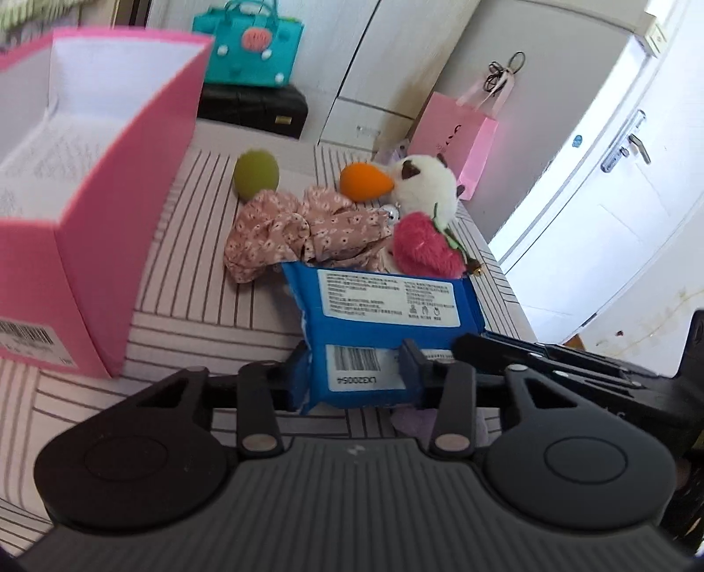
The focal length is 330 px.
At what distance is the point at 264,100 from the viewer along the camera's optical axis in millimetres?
758

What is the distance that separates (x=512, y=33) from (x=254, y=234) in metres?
1.049

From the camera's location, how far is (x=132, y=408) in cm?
5.9

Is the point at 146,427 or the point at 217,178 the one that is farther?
the point at 217,178

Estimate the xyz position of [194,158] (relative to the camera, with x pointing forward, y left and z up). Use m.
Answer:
(0.269, 0.148, 0.106)

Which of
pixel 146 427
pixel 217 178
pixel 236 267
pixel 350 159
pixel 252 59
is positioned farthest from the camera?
pixel 252 59

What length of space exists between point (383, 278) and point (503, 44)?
103.1 cm

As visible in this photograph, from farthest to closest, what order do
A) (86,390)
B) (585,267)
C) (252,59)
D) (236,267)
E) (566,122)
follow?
(585,267) > (252,59) > (566,122) > (236,267) > (86,390)

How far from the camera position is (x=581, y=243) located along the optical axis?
2.798ft

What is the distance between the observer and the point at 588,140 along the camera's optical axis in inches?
23.06

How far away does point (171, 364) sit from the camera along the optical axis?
0.489ft

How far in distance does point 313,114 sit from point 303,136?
9.1 cm

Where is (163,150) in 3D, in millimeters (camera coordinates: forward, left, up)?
(170, 118, 75)

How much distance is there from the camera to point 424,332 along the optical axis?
16.6 cm

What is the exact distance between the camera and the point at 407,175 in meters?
0.302

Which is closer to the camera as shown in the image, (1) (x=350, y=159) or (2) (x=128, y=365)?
(2) (x=128, y=365)

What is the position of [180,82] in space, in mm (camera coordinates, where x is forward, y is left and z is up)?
(156, 106, 116)

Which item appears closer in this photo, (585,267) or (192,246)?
(192,246)

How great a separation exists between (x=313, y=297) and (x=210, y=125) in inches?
11.03

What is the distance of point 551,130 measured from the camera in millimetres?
628

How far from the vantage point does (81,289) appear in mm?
79

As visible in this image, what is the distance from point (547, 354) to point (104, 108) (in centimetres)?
44.6

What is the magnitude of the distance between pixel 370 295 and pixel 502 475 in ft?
0.402
